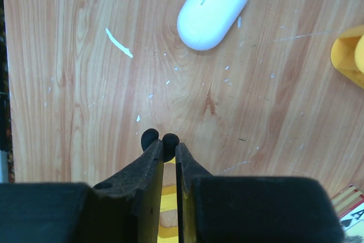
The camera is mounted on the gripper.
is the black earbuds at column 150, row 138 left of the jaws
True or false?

True

